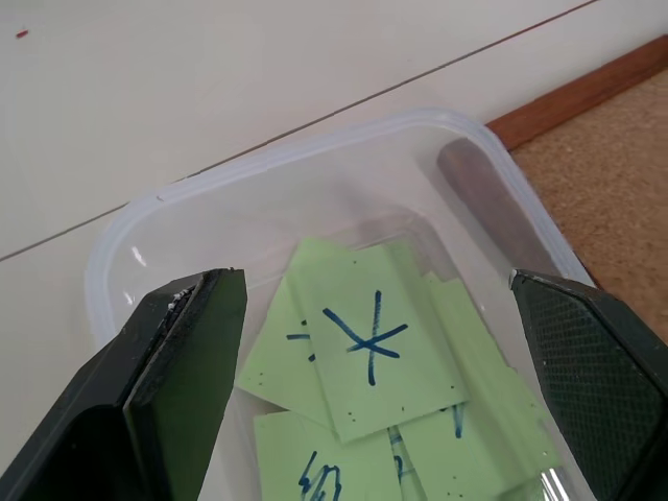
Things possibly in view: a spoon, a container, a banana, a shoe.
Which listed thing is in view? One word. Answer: Container
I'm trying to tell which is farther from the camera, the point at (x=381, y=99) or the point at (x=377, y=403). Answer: the point at (x=381, y=99)
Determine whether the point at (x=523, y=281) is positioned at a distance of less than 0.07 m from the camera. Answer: no
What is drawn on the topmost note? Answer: Blue crossing lines, like an asterisk
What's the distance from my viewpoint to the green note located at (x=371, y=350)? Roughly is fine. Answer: 0.16 m
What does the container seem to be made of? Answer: Translucent plastic
